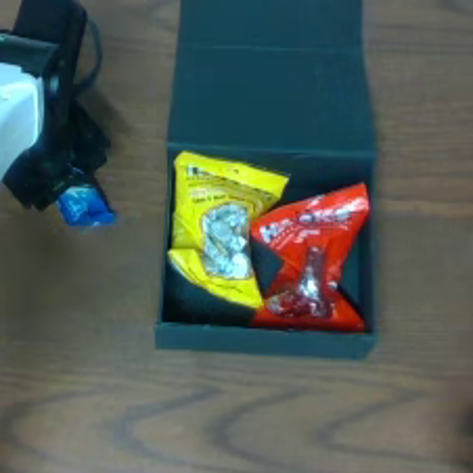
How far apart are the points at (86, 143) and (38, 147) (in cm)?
9.0
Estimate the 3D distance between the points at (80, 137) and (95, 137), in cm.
1.4
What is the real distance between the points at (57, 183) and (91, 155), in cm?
4.0
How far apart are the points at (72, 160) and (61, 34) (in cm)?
12.3
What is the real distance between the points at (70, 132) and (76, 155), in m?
0.044
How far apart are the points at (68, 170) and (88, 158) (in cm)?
2.3
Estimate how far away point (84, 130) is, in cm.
88.5
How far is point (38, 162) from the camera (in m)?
0.833
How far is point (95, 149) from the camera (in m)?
0.880
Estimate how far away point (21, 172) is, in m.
0.879
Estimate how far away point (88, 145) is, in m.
0.881
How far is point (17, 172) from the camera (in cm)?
87.9
